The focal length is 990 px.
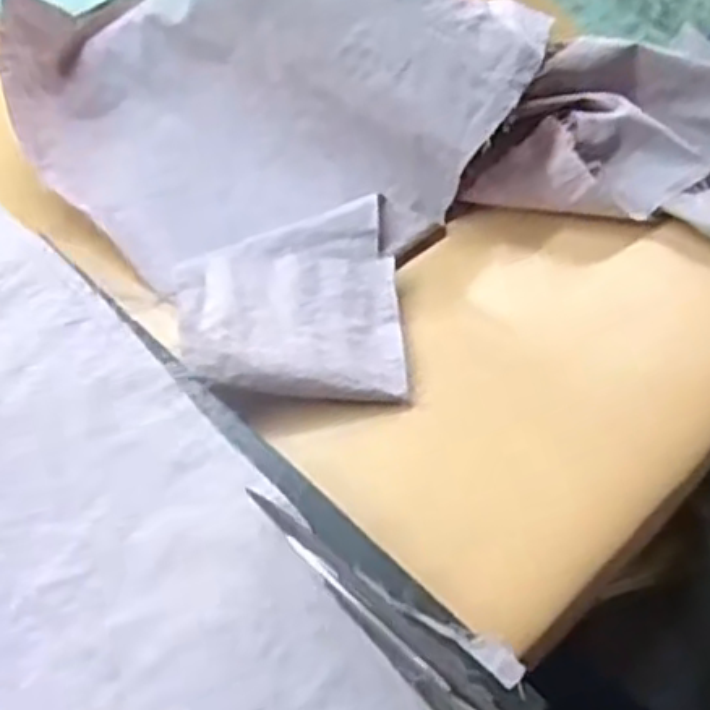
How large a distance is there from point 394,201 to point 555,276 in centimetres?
8.7

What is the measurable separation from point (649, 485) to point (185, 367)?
20.7cm

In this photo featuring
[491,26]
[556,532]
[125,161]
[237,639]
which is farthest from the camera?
[125,161]

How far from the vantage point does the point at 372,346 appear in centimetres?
43.8

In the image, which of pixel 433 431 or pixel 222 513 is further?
pixel 433 431

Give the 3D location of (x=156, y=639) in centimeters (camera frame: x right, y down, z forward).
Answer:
(-6.9, 9.9, 34.8)

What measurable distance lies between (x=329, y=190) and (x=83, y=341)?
0.148 m

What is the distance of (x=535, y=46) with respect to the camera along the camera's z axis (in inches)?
18.35

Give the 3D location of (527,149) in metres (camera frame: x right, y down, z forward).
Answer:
(0.085, -0.101, 0.485)

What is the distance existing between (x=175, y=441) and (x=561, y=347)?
0.187m

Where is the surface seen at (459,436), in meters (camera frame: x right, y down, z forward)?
(0.046, 0.036, 0.433)

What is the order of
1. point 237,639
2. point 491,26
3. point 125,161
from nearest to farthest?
1. point 237,639
2. point 491,26
3. point 125,161

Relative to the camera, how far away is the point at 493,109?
45.4cm

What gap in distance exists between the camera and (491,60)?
45.7 centimetres

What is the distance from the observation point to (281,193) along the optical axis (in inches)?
19.49

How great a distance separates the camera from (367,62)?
0.461 m

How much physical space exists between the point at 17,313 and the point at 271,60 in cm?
17.8

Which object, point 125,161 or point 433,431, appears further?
point 125,161

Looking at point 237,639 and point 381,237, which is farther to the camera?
point 381,237

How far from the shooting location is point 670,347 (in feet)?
1.537

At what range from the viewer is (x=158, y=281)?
468mm

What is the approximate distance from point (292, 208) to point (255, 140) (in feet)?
0.154

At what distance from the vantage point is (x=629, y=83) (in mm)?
522
